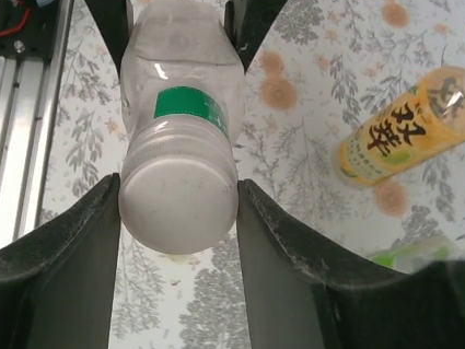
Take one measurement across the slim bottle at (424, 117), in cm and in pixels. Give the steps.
Physical span ≈ 5.8 cm
Opposite edges: (411, 88), (440, 152)
Span in the image = √((440 − 411)² + (152 − 88)²) = 70 px
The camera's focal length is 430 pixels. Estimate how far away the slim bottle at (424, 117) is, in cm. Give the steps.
Distance = focal length × physical span ÷ span in the image = 430 × 5.8 ÷ 70 = 35.6 cm
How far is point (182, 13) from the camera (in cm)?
23.4
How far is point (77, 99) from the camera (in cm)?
48.1
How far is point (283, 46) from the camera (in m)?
0.544
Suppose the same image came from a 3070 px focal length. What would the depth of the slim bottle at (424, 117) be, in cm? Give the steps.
Distance = focal length × physical span ÷ span in the image = 3070 × 5.8 ÷ 70 = 254.4 cm
